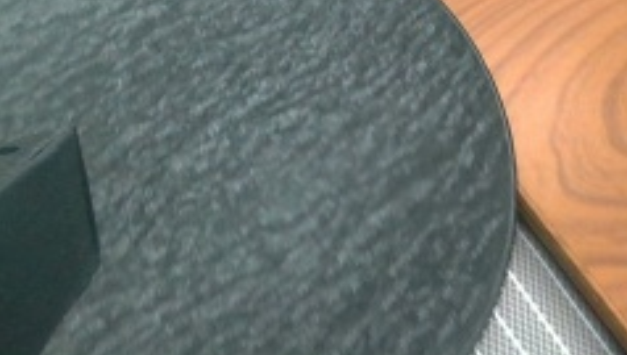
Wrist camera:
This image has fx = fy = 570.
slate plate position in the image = (180, 172)
